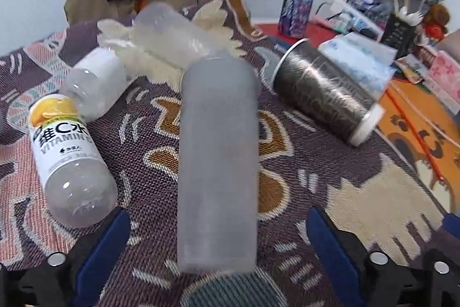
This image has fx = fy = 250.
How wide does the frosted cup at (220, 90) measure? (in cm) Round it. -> 6
